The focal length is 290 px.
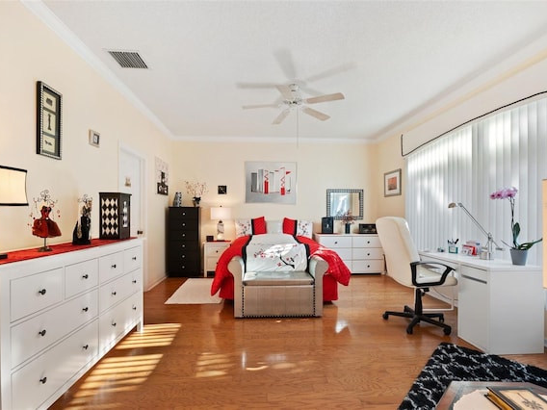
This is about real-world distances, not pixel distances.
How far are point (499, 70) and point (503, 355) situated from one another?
2678 millimetres

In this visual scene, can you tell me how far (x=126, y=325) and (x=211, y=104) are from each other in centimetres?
289

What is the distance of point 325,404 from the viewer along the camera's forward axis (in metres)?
1.78

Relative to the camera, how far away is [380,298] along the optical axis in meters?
4.00

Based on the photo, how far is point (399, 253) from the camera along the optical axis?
2.98 metres

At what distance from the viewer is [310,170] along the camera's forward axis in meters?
5.99

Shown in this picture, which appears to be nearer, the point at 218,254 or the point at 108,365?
the point at 108,365

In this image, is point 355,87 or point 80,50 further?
point 355,87

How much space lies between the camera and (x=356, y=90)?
11.6 ft

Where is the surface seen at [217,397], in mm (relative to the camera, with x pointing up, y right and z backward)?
(-1247, -365, -1843)

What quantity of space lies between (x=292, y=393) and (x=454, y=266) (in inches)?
81.5

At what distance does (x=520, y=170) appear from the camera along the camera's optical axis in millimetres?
2787

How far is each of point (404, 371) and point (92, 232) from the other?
300 cm

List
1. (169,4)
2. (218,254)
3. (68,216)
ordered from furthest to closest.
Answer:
(218,254), (68,216), (169,4)

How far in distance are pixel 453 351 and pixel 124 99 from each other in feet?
14.4

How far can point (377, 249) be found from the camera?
218 inches

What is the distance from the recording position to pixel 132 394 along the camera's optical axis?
187 centimetres

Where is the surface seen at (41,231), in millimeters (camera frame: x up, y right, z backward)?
(-168, -1474, -1804)

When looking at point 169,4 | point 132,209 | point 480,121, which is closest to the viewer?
point 169,4

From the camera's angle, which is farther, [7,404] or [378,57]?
[378,57]

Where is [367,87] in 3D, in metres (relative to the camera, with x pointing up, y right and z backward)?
(1.41, 1.12, -3.44)

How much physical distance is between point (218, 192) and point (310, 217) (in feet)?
6.46

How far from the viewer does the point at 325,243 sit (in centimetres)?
548
